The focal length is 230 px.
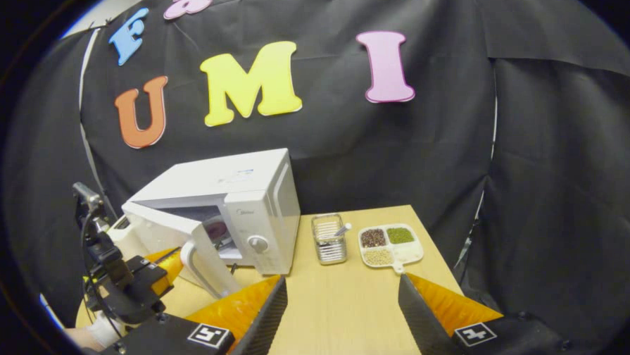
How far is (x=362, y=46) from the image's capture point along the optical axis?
633mm

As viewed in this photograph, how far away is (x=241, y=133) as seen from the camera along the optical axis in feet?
2.508

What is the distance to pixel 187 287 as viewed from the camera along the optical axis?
467mm

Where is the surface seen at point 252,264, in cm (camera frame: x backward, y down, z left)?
(-52.9, 25.1, 16.7)

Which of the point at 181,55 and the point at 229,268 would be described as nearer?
the point at 229,268

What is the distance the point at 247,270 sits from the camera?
1.739ft

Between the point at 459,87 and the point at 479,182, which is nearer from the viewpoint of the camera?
the point at 459,87

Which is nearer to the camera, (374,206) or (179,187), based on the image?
(179,187)

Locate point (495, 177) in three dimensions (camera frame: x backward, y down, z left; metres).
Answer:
(-0.719, -0.018, -0.744)

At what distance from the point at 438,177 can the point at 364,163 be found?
30.6 cm

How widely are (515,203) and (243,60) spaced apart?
1166 millimetres

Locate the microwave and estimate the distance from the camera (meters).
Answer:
(234, 211), 0.411 meters

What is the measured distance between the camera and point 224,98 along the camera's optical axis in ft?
2.354

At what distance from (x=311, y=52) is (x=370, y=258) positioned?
2.412 ft

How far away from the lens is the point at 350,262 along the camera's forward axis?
516 millimetres

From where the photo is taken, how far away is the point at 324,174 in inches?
31.79

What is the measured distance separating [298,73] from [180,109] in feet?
1.479

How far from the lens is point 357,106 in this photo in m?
0.711
